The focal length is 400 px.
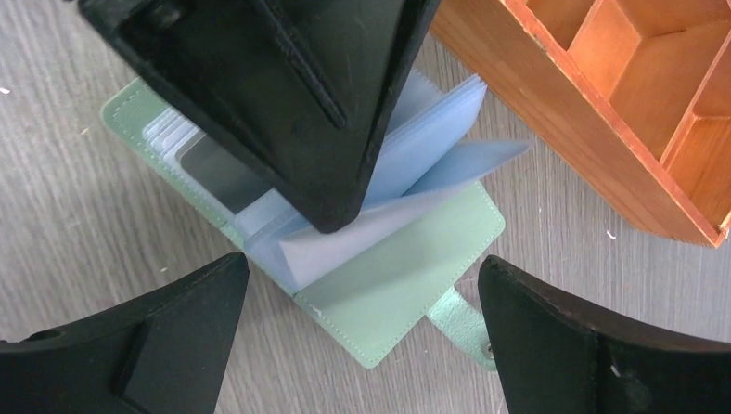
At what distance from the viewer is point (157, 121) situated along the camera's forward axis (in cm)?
14.4

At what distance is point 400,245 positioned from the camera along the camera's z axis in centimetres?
19.6

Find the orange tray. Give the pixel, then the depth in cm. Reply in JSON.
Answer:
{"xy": [572, 109], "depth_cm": 17.6}

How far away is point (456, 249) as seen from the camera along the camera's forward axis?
21.0cm

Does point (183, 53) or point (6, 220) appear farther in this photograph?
point (6, 220)

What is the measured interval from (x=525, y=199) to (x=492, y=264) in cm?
10.8

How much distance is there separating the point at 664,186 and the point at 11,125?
0.898 ft

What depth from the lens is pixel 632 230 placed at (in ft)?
0.900

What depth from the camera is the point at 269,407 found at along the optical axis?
7.31 inches

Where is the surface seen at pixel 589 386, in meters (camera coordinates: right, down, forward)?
(0.043, 0.034, 0.075)

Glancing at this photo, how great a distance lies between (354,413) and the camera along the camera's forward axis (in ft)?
0.679

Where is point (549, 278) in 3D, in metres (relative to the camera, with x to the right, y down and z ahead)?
(0.115, 0.045, 0.248)

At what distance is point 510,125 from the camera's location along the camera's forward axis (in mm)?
213

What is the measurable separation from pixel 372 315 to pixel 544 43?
139 mm

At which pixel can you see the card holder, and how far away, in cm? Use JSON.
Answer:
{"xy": [406, 276], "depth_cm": 20.1}

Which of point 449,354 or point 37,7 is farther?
point 449,354

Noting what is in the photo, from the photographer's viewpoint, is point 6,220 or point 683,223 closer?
point 6,220

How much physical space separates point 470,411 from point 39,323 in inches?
8.82

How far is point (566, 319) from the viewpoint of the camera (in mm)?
84
